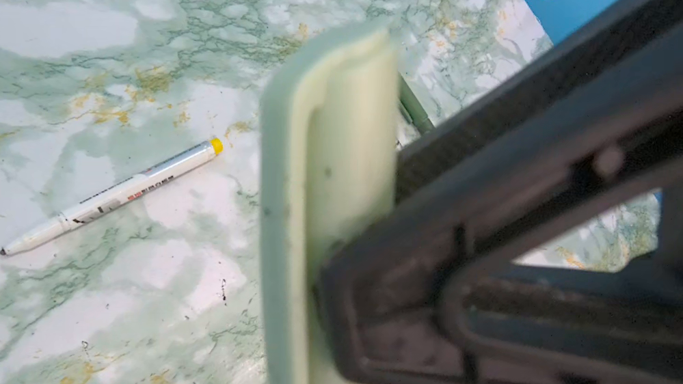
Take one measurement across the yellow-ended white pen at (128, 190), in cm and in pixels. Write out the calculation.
Physical size ≈ 13.0 cm
Edge pixels: (1, 254), (221, 144)
Size in the image = √((221 - 1)² + (254 - 144)²) = 246 px
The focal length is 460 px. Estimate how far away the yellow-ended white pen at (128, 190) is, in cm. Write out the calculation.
Depth = focal length · physical size / size in the image = 460 · 13.0 / 246 = 24.3 cm
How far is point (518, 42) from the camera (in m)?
0.541
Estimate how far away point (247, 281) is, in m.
0.272
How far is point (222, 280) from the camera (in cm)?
26.5
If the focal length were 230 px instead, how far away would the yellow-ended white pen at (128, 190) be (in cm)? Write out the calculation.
Depth = focal length · physical size / size in the image = 230 · 13.0 / 246 = 12.2 cm
